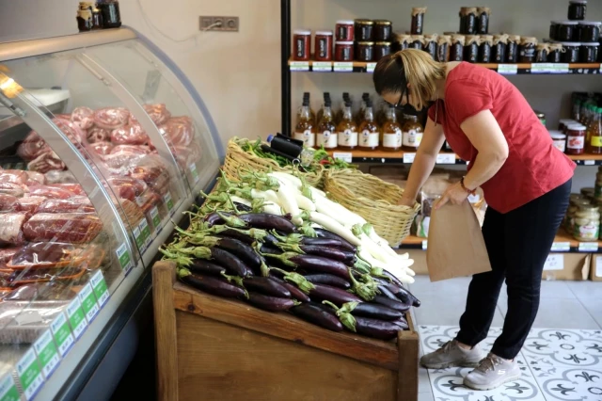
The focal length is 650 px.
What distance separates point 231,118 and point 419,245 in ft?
5.25

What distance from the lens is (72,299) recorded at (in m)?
1.78

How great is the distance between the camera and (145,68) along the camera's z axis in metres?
3.26

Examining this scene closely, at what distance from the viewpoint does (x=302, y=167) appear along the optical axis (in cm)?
294

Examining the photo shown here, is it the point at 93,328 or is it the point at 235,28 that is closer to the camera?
the point at 93,328

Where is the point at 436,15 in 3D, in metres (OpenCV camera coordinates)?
(0.94, -1.28, 4.52)

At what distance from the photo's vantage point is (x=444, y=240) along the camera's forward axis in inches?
112

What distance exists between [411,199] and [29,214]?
1550mm

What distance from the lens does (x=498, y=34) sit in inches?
171

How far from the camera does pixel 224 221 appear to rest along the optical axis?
2162mm

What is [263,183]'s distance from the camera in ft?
7.86

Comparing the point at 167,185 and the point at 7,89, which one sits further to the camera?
the point at 167,185

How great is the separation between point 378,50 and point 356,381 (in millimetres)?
2644

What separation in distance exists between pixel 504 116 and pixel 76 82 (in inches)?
72.1

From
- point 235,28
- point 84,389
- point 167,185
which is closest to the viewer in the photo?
point 84,389

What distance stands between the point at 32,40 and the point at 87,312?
101cm

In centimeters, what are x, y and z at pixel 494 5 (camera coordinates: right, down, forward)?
(133, -135, 450)

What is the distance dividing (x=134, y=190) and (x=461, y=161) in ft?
8.67

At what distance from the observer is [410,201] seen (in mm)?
2852

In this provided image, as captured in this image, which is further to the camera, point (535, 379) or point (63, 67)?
point (535, 379)

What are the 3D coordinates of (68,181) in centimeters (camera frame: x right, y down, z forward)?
(-90, -7, 252)

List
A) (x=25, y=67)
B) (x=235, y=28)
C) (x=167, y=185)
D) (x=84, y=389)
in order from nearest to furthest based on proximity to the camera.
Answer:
(x=84, y=389)
(x=25, y=67)
(x=167, y=185)
(x=235, y=28)

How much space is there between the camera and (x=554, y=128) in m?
4.76
